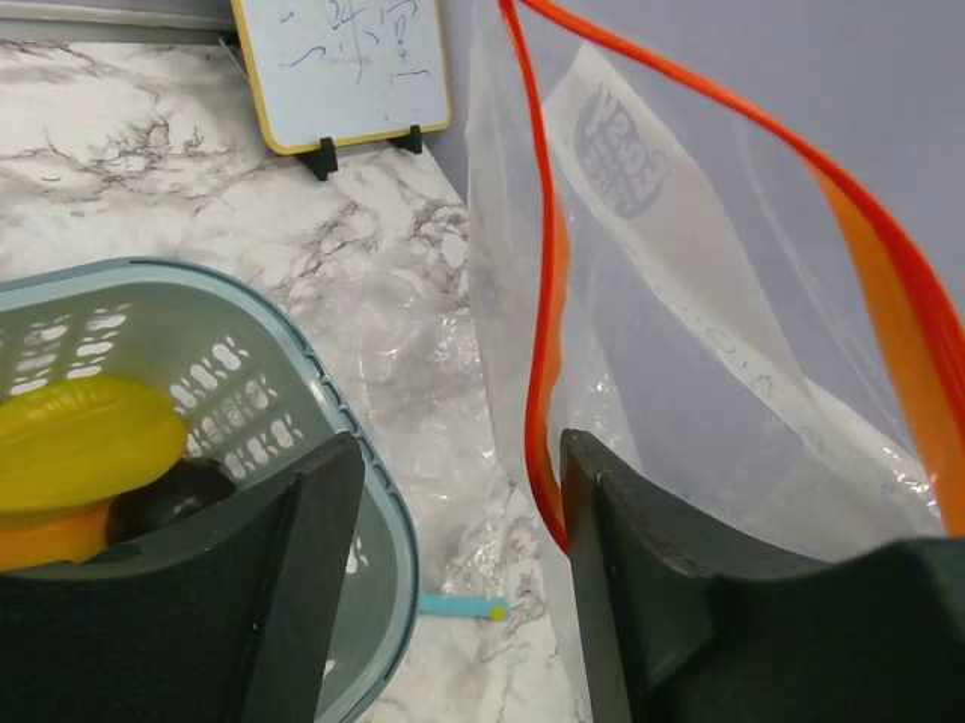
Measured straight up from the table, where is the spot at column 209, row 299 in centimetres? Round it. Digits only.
17

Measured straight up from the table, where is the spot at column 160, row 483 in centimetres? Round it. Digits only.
10

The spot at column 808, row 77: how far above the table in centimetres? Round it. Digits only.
37

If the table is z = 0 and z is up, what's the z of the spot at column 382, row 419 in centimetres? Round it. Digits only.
0

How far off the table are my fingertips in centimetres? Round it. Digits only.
29

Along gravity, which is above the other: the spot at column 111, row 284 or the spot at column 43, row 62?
spot at column 111, row 284

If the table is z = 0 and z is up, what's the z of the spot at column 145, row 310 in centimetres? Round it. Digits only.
15

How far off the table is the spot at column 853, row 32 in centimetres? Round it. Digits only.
41

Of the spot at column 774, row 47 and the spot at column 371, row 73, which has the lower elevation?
spot at column 371, row 73

